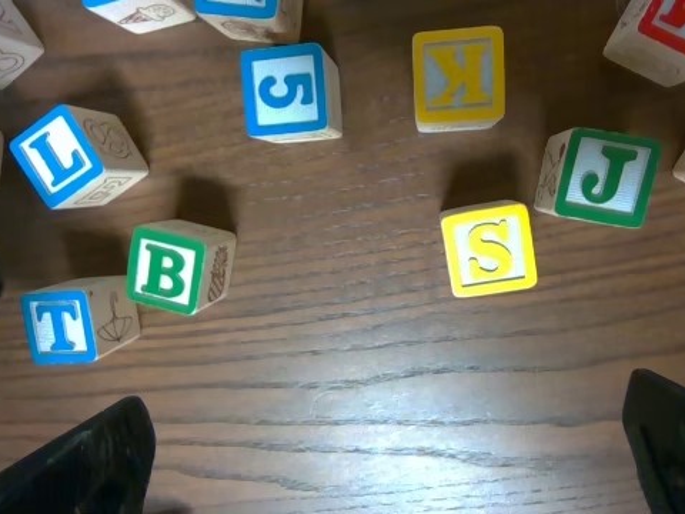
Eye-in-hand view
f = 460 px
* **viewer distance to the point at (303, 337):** 20.9 cm.
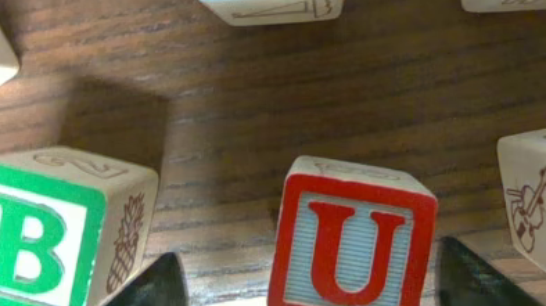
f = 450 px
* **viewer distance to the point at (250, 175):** 12.0 cm.
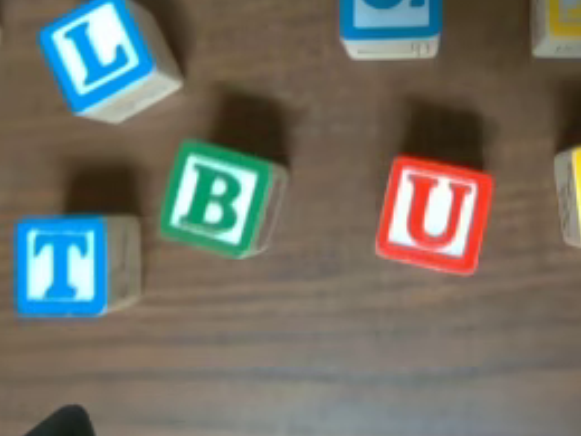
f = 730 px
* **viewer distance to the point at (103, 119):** 24.9 cm.
